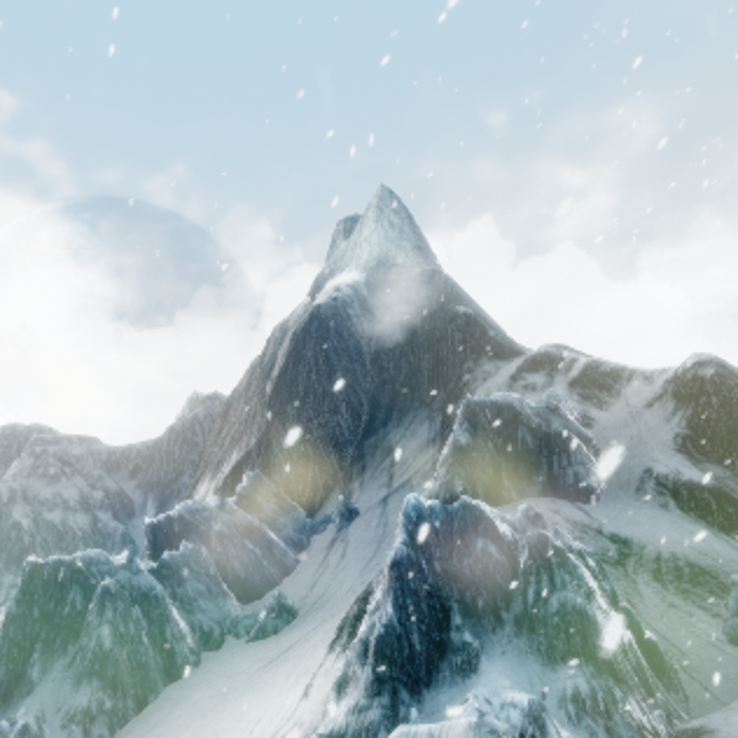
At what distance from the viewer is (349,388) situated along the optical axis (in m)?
42.2

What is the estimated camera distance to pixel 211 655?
2369 cm

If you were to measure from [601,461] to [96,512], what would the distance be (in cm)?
5740

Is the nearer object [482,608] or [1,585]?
[482,608]

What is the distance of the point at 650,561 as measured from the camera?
64.2 ft

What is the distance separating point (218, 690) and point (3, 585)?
49.3 meters

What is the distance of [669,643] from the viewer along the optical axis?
16.4 meters

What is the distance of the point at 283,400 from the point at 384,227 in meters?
19.0

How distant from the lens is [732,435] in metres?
25.1

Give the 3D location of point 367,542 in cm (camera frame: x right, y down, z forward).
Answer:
(-6, 710, 2952)

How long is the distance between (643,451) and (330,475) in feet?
54.8

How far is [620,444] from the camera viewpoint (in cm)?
2702

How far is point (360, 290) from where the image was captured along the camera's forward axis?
166 ft

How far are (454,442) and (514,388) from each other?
1022cm

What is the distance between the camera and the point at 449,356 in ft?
136

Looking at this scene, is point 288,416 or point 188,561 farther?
point 288,416

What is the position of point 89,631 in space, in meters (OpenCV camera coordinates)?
(-8.84, 8.30, 22.60)

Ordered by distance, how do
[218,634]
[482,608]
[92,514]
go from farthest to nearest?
1. [92,514]
2. [218,634]
3. [482,608]

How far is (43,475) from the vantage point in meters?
74.7

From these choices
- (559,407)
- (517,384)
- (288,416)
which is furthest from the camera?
(288,416)

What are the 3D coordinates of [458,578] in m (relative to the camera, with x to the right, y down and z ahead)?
(2.07, 4.85, 16.68)

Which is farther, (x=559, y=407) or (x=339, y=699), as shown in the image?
(x=559, y=407)

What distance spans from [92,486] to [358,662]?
2650 inches
